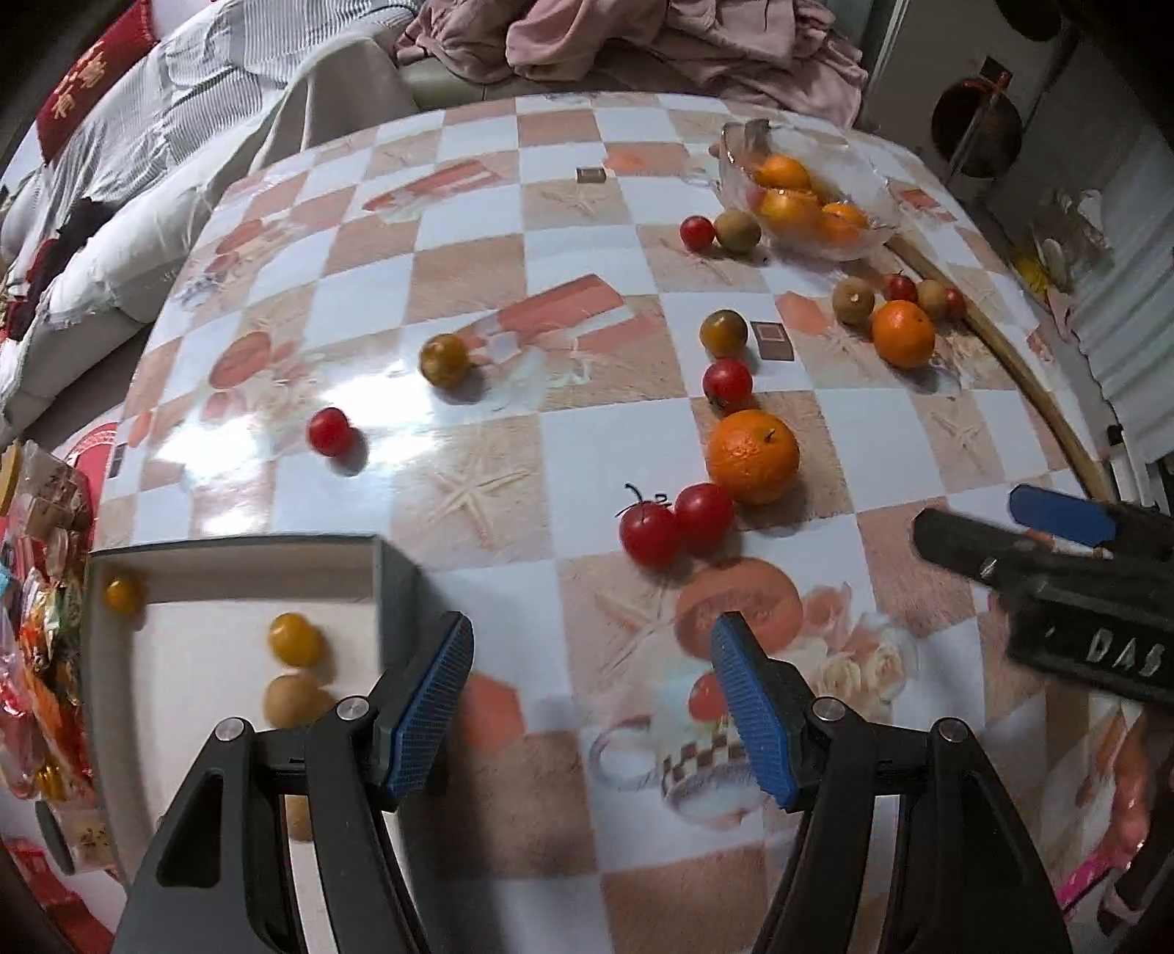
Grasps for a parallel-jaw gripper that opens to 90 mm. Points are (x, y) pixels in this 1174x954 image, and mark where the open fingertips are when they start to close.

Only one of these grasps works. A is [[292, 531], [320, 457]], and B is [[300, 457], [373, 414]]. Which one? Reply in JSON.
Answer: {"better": "B", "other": "finger_hits_object"}

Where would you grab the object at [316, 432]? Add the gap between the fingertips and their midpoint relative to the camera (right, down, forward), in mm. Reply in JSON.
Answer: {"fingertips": [[305, 475], [367, 403]], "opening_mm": 44, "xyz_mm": [-117, -29, 182]}

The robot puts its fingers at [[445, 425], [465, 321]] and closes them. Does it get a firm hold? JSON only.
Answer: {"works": true}

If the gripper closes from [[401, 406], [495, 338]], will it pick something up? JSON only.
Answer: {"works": true}

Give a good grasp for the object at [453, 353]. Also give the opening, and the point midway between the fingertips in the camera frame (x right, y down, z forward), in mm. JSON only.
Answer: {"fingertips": [[404, 391], [493, 349]], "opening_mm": 45, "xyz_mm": [-65, -60, 193]}

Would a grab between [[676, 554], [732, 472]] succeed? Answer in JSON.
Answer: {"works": false, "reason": "too_narrow"}

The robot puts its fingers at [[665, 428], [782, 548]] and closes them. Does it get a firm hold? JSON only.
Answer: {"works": true}

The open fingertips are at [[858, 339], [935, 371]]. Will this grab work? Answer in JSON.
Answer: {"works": true}

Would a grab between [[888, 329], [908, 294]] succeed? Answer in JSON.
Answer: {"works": false, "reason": "finger_hits_object"}

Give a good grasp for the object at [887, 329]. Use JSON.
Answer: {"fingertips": [[832, 279], [923, 387]]}

